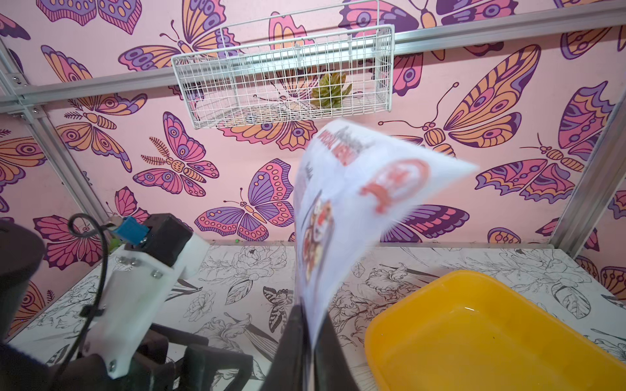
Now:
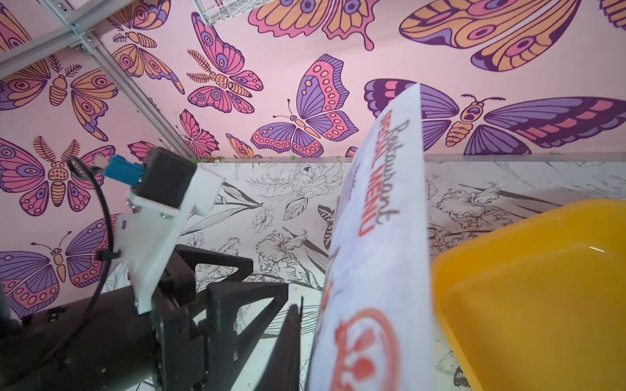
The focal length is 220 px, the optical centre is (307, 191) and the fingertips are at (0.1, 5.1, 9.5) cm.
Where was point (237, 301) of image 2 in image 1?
[217, 362]
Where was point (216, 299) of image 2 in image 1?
[200, 356]
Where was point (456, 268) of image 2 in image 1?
[385, 332]
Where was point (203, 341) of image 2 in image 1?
out of view
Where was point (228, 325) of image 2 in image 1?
[207, 387]
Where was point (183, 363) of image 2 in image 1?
out of view
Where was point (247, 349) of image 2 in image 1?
out of view
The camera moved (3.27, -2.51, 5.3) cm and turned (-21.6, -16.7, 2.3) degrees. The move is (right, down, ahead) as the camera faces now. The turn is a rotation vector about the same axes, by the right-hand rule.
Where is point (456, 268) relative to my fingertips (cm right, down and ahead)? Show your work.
Same point in image 1: (385, 332)
Lens distortion: small, but non-square pixels can throw off triangulation
Depth ≈ 27.3 cm
Right of the camera ≈ 18.5 cm
Down from the camera ≈ 8.9 cm
From the fingertips = (right, down, depth) - fingertips = (18.5, 8.9, 27.3) - (0.1, 5.1, 9.5) = (18.4, 3.8, 17.8) cm
Would the fingertips close on that exact spot? no
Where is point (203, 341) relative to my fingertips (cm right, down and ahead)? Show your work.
Same point in image 1: out of view, so can't triangulate
Depth ≈ 13.3 cm
Right of the camera ≈ -6.3 cm
Down from the camera ≈ 8.5 cm
From the fingertips = (right, down, depth) - fingertips = (-6.3, 8.5, 13.3) - (0.1, 5.1, 9.5) = (-6.4, 3.4, 3.8) cm
Would the fingertips close on that exact spot? no
